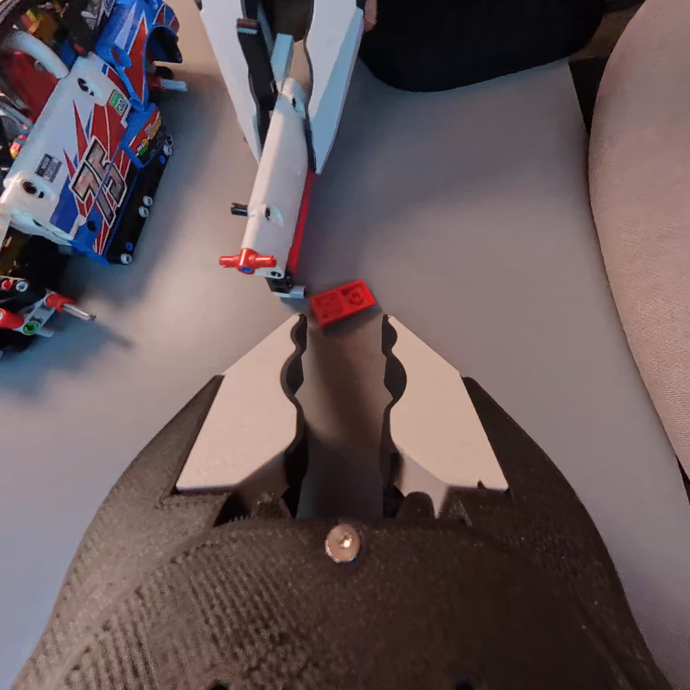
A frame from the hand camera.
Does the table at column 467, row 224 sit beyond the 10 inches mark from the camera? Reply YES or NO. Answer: NO.
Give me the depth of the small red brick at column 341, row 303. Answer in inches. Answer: 6.1 inches.
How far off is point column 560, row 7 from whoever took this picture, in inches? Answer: 7.9 inches.
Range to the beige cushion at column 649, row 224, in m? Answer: 0.145 metres.
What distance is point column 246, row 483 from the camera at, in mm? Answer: 63 millimetres.
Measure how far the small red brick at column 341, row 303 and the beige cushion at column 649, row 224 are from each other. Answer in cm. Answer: 15.9 centimetres.
